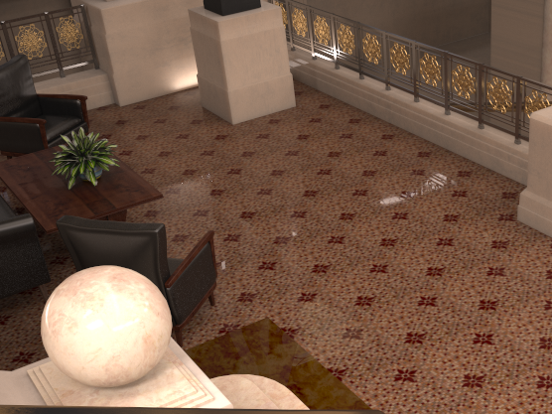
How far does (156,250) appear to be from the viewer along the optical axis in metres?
4.95

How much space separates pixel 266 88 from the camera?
8.72 m

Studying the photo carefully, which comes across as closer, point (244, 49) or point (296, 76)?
point (244, 49)

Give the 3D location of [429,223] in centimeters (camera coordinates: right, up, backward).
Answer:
(112, -12, -638)

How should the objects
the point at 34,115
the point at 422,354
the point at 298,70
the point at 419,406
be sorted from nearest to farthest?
the point at 419,406 → the point at 422,354 → the point at 34,115 → the point at 298,70

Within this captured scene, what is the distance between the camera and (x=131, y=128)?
8.87m

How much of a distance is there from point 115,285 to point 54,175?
11.9 feet

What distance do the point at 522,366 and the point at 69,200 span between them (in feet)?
11.1

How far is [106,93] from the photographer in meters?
9.54

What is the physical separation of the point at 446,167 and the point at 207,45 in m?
2.74

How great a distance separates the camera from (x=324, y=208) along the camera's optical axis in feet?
22.3

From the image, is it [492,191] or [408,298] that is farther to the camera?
[492,191]

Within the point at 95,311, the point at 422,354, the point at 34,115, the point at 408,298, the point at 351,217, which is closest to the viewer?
the point at 95,311

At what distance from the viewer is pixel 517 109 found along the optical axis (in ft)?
22.1

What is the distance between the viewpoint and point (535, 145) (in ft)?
19.4

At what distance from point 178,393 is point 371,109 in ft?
17.8

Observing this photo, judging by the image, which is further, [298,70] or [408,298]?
[298,70]

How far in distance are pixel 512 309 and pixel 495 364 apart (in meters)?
0.59

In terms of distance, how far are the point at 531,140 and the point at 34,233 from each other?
10.9 feet

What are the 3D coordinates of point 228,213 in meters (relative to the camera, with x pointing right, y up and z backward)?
(-0.36, -0.06, -6.92)

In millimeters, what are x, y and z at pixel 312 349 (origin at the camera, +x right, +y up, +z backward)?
(210, -841, -5126)

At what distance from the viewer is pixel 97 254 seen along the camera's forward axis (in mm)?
5055

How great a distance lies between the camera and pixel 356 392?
470cm
